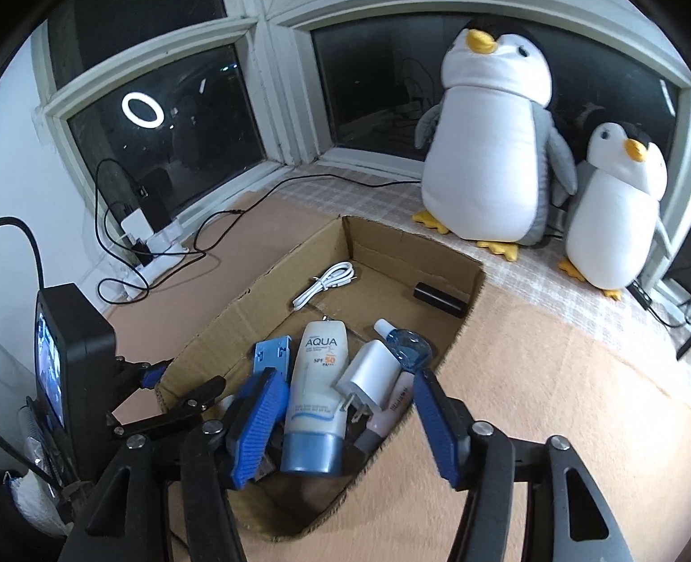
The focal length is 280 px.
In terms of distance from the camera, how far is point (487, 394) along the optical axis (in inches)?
7.86

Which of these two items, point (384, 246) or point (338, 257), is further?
point (338, 257)

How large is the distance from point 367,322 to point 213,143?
0.490 metres

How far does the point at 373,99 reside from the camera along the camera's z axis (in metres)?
0.441

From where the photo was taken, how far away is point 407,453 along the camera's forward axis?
0.180 metres

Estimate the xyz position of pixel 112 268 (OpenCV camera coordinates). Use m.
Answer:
(-0.388, -0.030, 0.340)

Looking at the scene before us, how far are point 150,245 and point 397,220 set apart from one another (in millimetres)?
392

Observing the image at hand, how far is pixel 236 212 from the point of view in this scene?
18.75 inches

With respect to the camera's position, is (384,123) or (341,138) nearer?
(384,123)

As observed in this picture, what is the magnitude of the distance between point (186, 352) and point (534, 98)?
1.377 feet

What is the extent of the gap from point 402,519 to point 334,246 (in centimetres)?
27.2

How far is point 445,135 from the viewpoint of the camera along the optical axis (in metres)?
0.281

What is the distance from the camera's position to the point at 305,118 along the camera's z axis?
1.696 ft

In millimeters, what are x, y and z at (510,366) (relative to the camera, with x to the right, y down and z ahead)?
(151, 76, 212)

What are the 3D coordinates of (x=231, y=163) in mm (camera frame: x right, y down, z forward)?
(-248, -259, 530)

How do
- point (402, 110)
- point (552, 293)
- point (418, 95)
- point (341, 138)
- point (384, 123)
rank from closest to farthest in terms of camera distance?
point (552, 293) → point (418, 95) → point (402, 110) → point (384, 123) → point (341, 138)

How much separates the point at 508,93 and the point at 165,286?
0.521 metres

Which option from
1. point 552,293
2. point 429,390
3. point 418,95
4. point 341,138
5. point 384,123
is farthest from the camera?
point 341,138

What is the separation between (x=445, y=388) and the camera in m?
0.212

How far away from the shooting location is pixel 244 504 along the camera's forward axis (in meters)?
0.131

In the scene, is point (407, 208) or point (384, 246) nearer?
point (384, 246)

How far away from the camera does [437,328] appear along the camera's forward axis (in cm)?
24.6

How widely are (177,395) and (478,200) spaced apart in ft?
1.200
